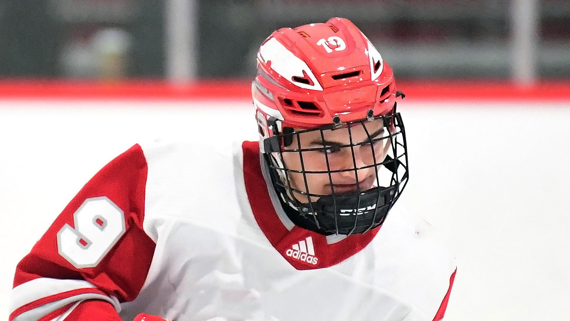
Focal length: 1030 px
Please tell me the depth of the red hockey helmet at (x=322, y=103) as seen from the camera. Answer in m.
1.439 meters.
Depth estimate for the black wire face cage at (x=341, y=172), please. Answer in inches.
57.7 inches.
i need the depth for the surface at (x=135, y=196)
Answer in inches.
Somewhere near 58.8 inches.
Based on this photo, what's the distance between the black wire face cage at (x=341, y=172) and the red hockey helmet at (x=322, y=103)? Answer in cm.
approx 10.3 centimeters
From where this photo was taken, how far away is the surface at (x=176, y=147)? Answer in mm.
1551 millimeters from the camera.
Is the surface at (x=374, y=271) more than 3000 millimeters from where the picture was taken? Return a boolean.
false
